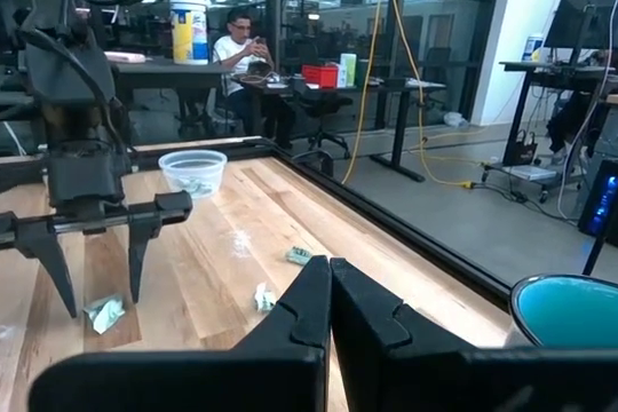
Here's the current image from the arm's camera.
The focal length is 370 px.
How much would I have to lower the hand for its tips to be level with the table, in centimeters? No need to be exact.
18 centimeters.
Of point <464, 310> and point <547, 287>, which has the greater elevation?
Point <547, 287>.
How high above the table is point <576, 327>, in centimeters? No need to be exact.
8 centimeters.
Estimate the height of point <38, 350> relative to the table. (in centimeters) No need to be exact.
0 centimeters.
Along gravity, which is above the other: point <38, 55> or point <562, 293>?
Point <38, 55>.
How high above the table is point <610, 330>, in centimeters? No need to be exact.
8 centimeters.
